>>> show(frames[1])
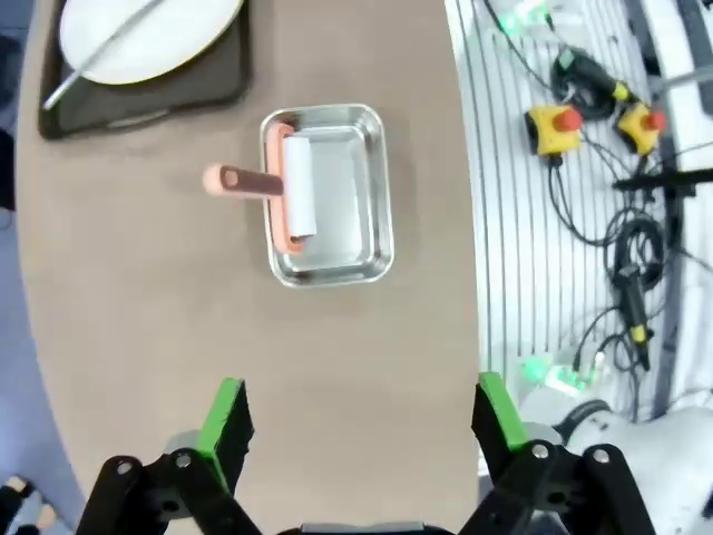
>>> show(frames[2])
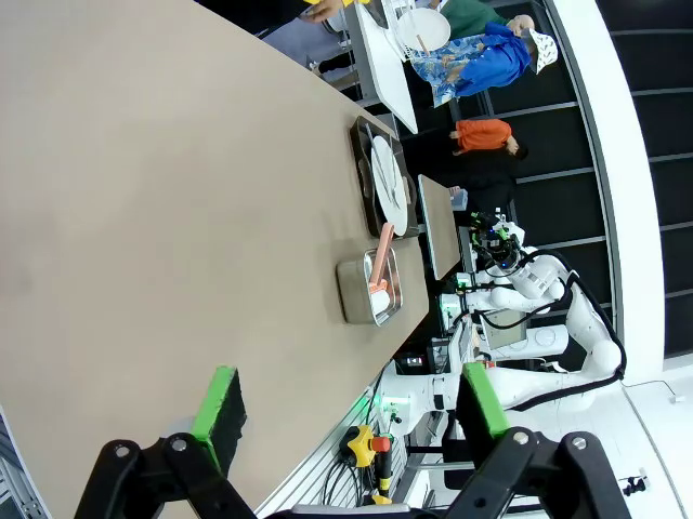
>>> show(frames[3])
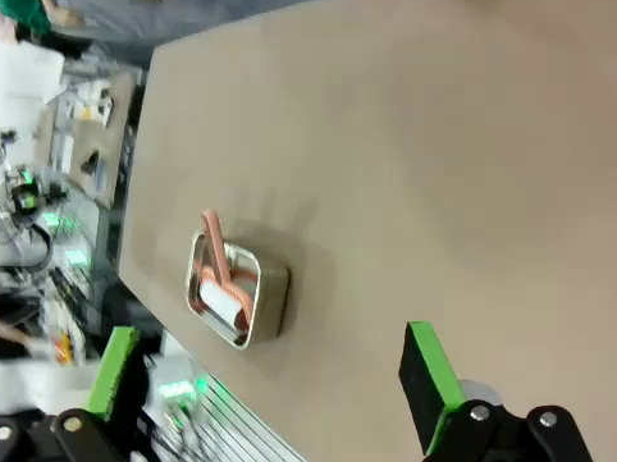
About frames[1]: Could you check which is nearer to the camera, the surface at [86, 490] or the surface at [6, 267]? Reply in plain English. Of the two, the surface at [86, 490] and the surface at [6, 267], the one nearest the camera is the surface at [86, 490].
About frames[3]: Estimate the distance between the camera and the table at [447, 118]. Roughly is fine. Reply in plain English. The z-distance from the camera to the table at [447, 118] is 17 inches.
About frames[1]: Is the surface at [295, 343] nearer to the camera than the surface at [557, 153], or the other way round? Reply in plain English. In the comparison between the surface at [557, 153] and the surface at [295, 343], the closer to the camera is the surface at [295, 343].
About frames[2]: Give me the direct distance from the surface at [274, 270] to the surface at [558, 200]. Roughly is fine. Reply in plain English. The Euclidean distance from the surface at [274, 270] to the surface at [558, 200] measures 137 inches.
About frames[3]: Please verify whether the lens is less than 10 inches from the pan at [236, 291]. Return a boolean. False
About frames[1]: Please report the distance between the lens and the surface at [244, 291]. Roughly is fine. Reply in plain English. Measured from the camera, the surface at [244, 291] is 18 inches away.
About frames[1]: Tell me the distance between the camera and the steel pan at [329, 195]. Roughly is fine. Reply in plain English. From the lens, the steel pan at [329, 195] is about 18 inches away.
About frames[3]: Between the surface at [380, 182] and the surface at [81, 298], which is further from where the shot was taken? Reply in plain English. Of the pair the surface at [81, 298] and the surface at [380, 182], the one farther out is the surface at [81, 298].
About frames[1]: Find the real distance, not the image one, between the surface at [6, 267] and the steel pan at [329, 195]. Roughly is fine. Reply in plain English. The direct distance between the surface at [6, 267] and the steel pan at [329, 195] works out to 57 inches.
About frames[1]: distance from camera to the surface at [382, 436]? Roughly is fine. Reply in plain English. Looking through the camera, the surface at [382, 436] is about 19 inches away.
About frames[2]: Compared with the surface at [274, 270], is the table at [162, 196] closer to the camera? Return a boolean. True
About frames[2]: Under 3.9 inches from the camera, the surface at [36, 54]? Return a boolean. False
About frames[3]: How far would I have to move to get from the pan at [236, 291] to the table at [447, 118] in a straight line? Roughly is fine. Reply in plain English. The segment joining the pan at [236, 291] and the table at [447, 118] has a length of 14 inches.
